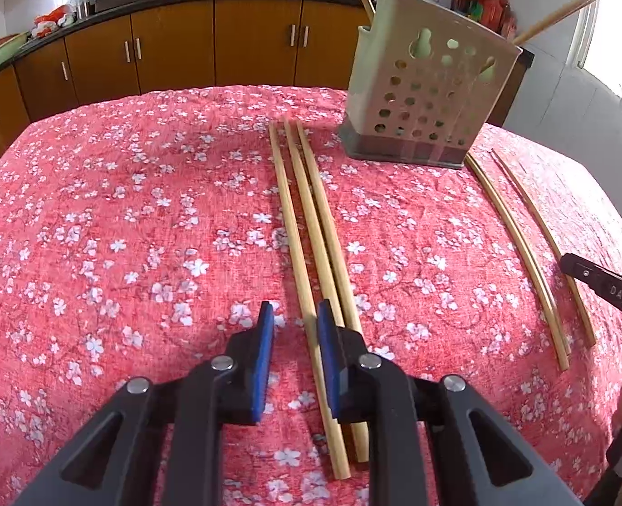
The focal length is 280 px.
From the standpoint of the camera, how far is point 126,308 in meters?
0.122

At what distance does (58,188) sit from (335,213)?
0.236 metres

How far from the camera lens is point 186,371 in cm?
11.1

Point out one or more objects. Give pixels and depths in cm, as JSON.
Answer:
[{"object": "beige holder", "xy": [427, 96], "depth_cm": 18.2}]

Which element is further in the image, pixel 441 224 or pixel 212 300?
pixel 441 224

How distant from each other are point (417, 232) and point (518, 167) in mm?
264

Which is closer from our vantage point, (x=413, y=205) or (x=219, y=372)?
(x=219, y=372)

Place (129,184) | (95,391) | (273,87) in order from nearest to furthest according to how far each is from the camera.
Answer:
(95,391) < (129,184) < (273,87)

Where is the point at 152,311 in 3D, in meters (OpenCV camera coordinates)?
(-0.081, 0.031, 0.125)

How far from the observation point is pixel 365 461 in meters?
0.096

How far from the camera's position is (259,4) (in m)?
0.816

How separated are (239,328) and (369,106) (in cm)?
18.0

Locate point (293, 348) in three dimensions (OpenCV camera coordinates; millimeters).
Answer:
(-8, 45, 128)

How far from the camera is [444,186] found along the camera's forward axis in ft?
0.745

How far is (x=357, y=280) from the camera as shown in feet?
0.512

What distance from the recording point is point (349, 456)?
9.9cm

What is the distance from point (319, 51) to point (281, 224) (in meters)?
1.286

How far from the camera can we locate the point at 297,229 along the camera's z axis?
0.557 feet
